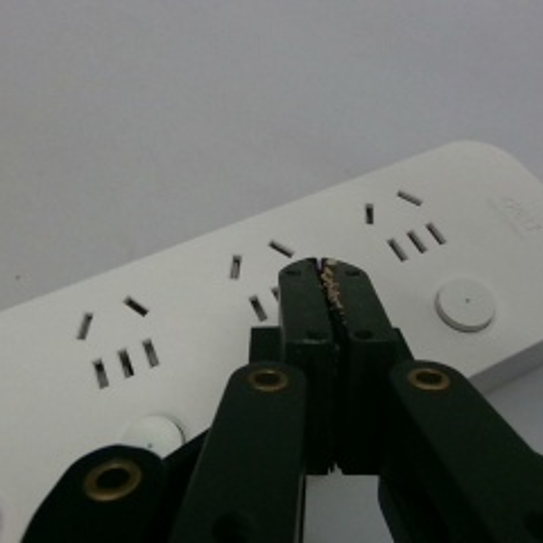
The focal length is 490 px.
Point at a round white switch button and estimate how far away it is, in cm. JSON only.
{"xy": [462, 306], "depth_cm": 12.2}
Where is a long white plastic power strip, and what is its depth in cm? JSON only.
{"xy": [229, 340], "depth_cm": 12.0}
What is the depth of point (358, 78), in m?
0.21
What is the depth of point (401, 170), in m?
0.15
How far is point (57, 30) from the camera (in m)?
0.24
